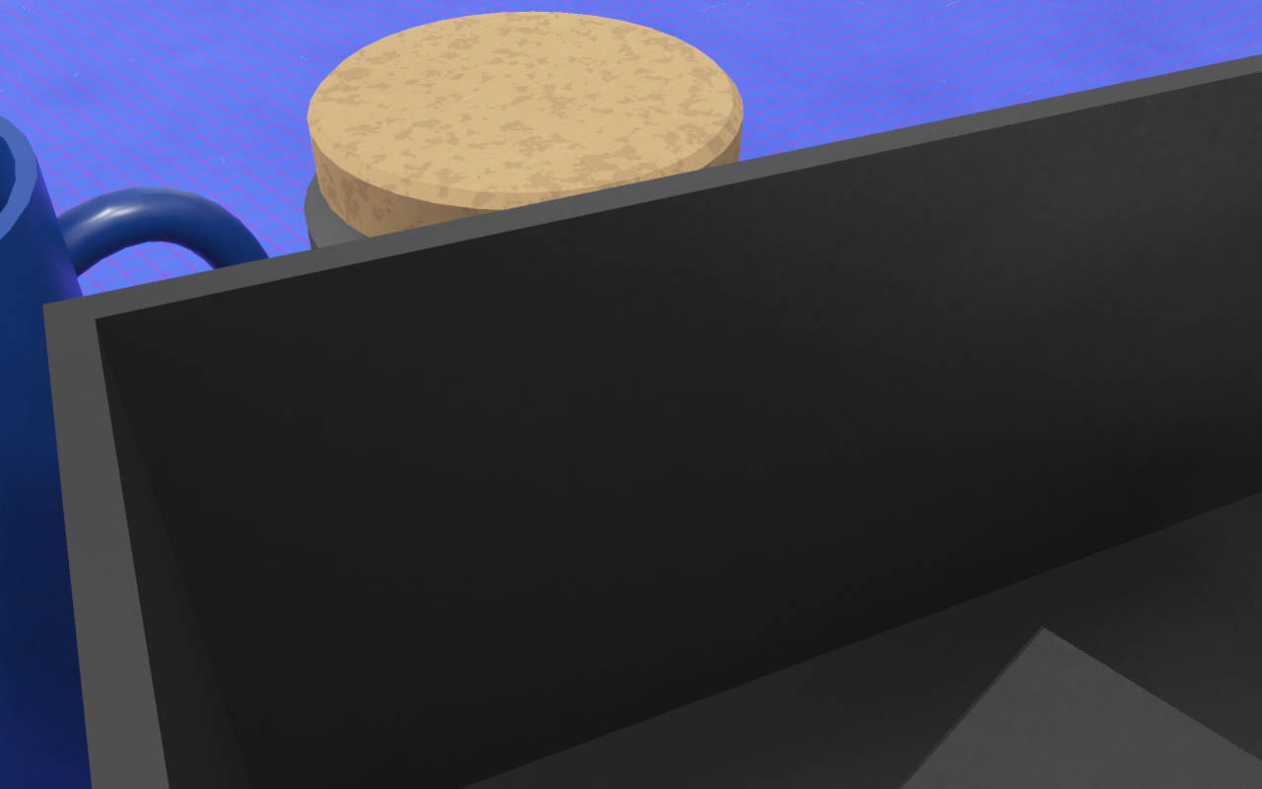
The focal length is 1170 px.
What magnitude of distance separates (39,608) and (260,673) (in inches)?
1.57

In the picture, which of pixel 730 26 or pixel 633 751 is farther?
pixel 730 26

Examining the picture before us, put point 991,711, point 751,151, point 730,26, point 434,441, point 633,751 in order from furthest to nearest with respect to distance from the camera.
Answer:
1. point 730,26
2. point 751,151
3. point 633,751
4. point 991,711
5. point 434,441

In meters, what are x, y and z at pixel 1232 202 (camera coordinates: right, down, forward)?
(0.108, -0.034, 0.210)

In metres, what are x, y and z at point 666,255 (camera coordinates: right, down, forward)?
(0.005, -0.019, 0.163)

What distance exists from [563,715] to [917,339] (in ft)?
0.310

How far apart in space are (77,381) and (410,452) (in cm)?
5.0

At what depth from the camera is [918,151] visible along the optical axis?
0.560 ft

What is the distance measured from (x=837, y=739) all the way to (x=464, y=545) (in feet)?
0.303

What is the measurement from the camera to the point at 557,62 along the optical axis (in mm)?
222

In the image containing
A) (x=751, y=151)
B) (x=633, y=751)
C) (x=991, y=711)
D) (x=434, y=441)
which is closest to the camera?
(x=434, y=441)

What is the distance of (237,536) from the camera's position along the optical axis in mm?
161

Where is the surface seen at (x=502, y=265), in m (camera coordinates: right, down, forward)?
(-0.017, -0.017, 0.152)

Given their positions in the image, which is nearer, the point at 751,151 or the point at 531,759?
the point at 531,759

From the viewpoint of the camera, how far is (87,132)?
425mm

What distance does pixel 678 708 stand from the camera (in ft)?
0.765

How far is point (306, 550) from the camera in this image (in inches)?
6.60

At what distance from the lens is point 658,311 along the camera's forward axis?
0.168 meters

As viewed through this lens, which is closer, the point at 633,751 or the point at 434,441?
the point at 434,441

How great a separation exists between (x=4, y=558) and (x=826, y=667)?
0.153 m

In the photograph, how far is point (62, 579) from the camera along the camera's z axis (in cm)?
19.0

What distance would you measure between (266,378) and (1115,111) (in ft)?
0.438

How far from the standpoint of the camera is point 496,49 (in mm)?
226
